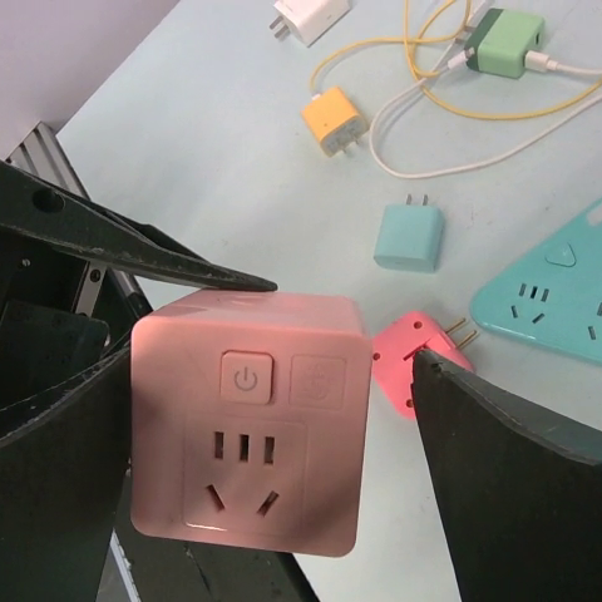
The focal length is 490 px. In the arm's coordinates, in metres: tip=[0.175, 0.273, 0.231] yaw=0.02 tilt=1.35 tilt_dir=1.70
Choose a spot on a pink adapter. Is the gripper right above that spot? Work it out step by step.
Pink adapter: at (251, 381)
Spot straight below the gripper: (276, 359)
Offset right in the picture ≈ 0.009 m (as if seen from straight overhead; perspective puts the point's pixel left of the landing spot)
Offset up in the picture ≈ -0.016 m
Picture right, in the arm's axes = (cos(yaw), sin(yaw)) = (cos(0.02), sin(0.02)) = (1.000, 0.020)
Picture up, in the arm's axes = (-sin(yaw), cos(yaw)) = (-0.020, 1.000)
Move = offset right × picture right + offset up × picture up = 0.009 × (1.000, 0.020) + (-0.016) × (-0.020, 1.000) = (0.009, -0.016) m
Target = tip + move = (0.175, 0.273) + (0.009, -0.016) = (0.184, 0.257) m
Length of the move = √(0.009² + (-0.016)²) = 0.018 m
Lined up (within 0.02 m)? 0.018 < 0.02, so yes
